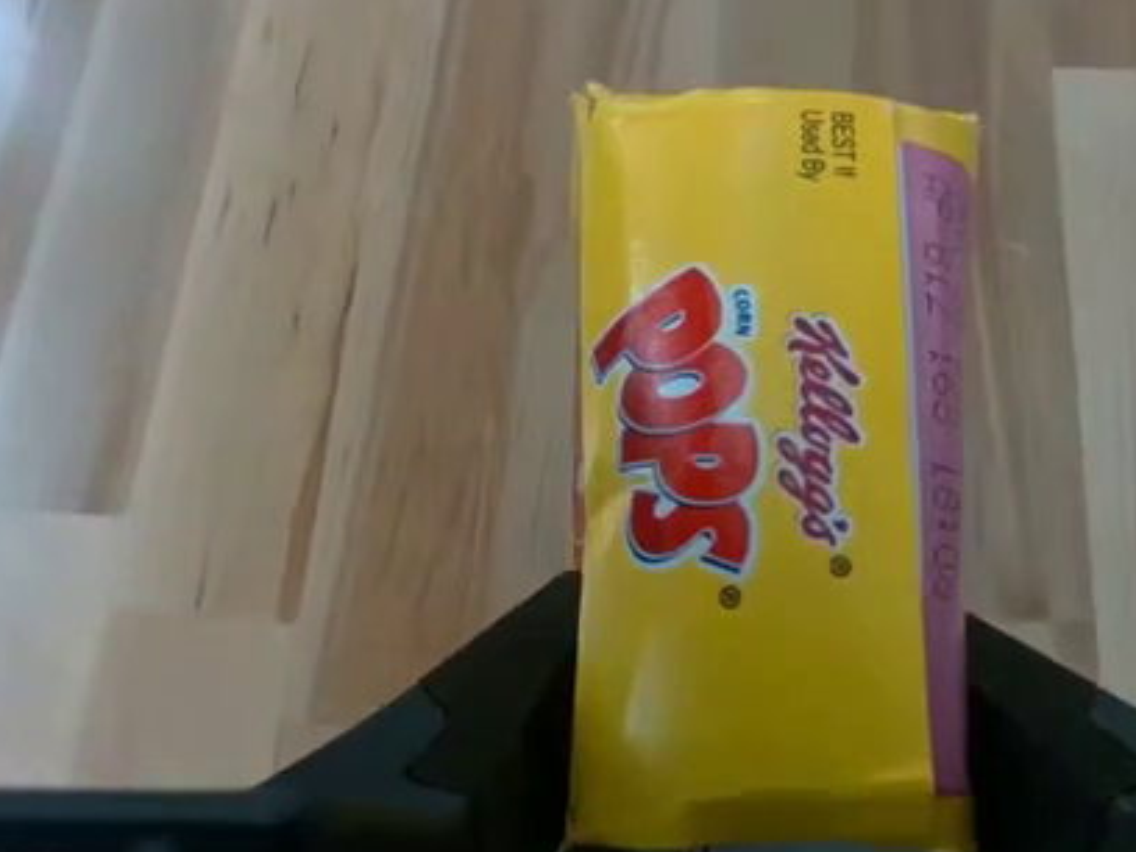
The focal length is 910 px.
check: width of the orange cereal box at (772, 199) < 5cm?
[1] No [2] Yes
2
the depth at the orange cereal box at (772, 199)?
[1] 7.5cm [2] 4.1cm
1
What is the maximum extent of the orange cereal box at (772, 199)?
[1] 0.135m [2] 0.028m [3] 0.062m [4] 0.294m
3
